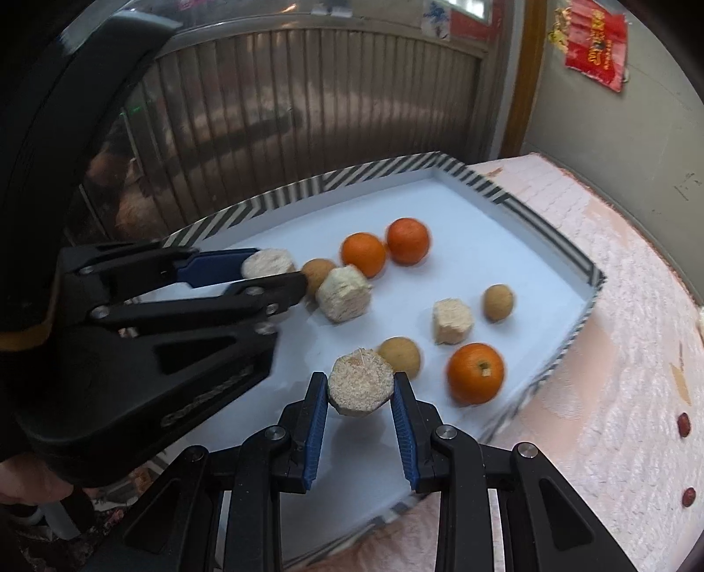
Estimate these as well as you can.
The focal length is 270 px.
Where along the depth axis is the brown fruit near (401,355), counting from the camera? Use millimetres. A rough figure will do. 133 millimetres
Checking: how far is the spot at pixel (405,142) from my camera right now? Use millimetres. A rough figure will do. 419 millimetres
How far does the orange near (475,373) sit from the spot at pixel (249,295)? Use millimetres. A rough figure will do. 107 millimetres
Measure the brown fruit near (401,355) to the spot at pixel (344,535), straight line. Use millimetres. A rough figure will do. 96 millimetres
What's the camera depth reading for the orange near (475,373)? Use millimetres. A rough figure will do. 118 millimetres
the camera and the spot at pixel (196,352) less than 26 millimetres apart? no
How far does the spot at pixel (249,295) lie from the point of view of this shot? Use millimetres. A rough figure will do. 98 millimetres
